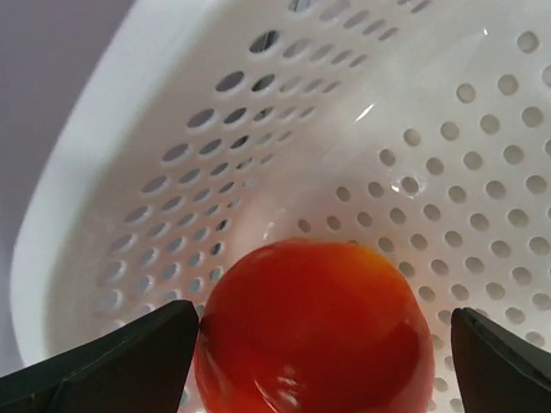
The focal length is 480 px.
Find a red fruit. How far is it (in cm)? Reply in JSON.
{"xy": [313, 364], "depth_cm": 12.8}
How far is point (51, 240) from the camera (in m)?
0.108
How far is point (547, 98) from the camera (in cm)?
13.8
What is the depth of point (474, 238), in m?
0.163
